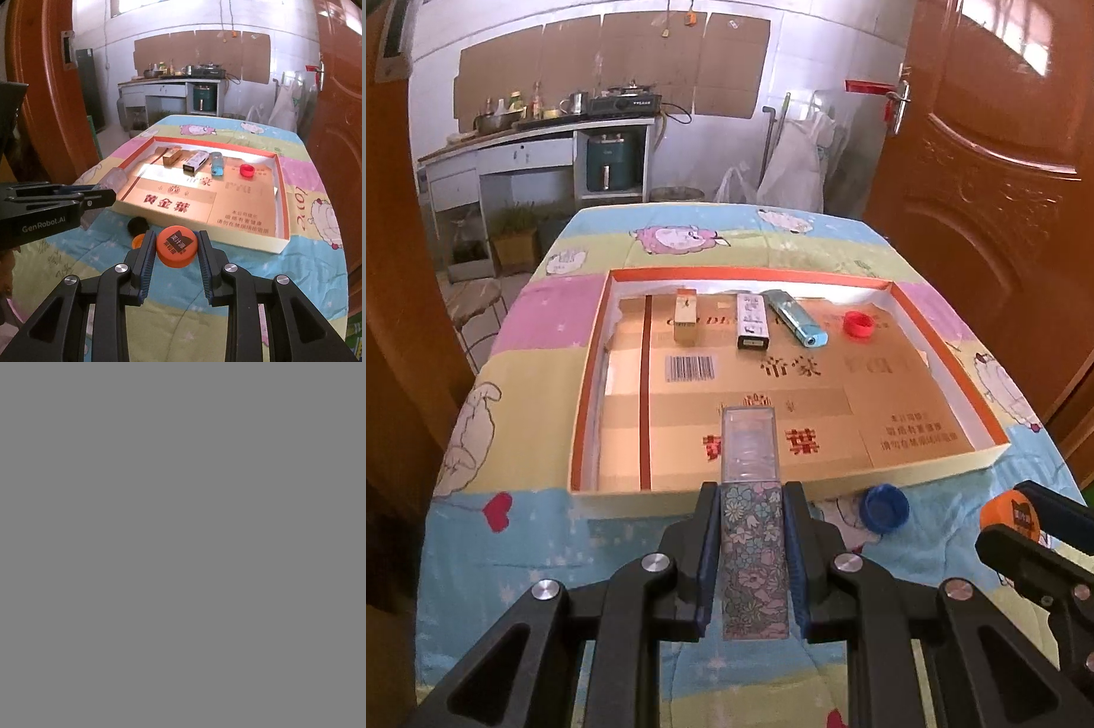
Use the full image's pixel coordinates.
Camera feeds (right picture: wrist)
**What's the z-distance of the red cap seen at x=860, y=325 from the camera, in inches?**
The camera is 12.8in from the red cap seen at x=860, y=325.

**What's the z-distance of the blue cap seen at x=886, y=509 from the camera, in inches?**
The camera is 7.8in from the blue cap seen at x=886, y=509.

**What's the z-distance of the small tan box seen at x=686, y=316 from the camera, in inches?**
The camera is 11.6in from the small tan box seen at x=686, y=316.

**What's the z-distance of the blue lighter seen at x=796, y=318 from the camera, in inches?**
The camera is 12.6in from the blue lighter seen at x=796, y=318.

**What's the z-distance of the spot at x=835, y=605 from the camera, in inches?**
The camera is 2.5in from the spot at x=835, y=605.

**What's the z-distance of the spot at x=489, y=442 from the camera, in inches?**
The camera is 8.1in from the spot at x=489, y=442.

